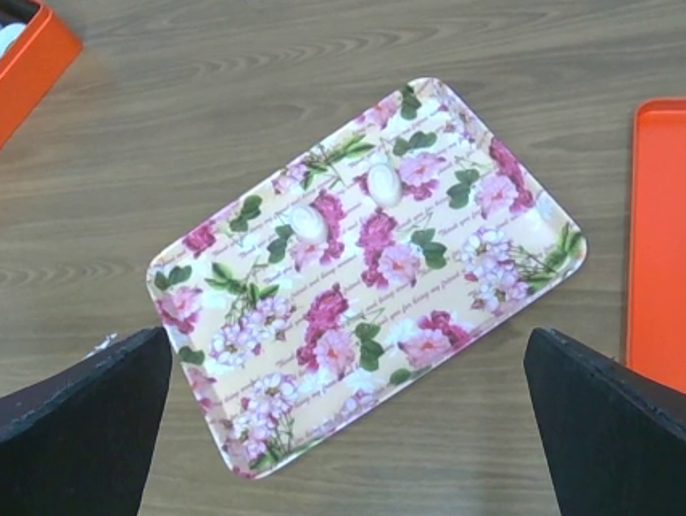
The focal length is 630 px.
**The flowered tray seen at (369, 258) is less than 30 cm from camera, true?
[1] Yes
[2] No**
[2]

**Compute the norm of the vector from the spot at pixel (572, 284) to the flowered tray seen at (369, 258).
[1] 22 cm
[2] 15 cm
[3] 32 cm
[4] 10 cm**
[2]

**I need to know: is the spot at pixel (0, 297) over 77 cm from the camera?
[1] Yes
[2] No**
[2]

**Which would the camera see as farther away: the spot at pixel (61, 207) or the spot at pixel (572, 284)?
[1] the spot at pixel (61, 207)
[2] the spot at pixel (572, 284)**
[1]

